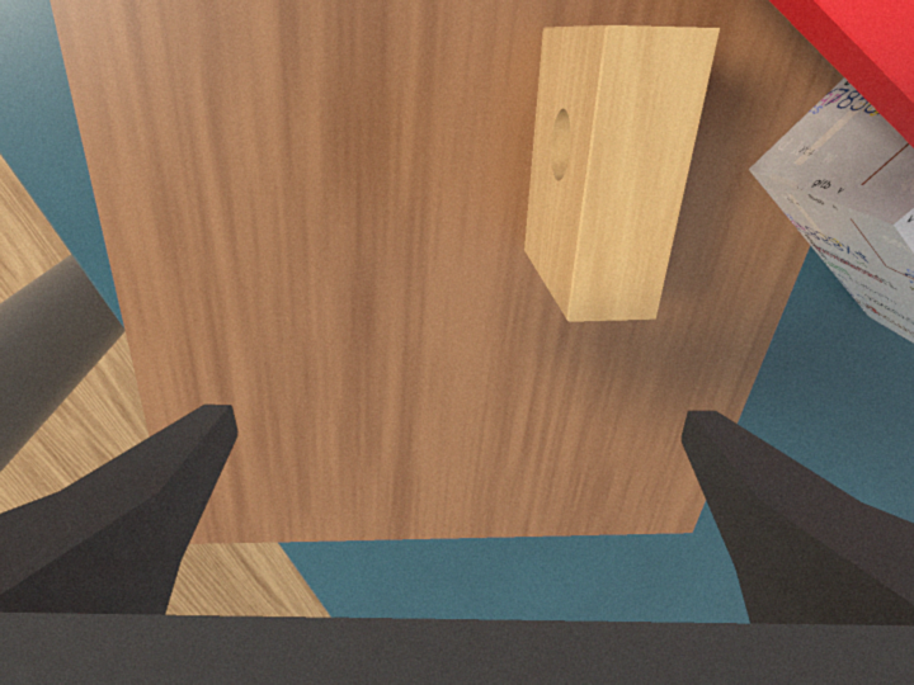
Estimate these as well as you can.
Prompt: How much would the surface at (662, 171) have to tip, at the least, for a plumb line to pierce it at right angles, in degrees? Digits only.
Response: 0

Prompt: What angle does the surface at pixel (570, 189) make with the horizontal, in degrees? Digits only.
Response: 90

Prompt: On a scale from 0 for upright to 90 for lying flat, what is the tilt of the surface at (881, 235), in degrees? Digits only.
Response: 0

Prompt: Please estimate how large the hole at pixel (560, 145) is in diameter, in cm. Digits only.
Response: 1.8

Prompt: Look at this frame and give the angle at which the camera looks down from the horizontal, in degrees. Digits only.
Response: 60

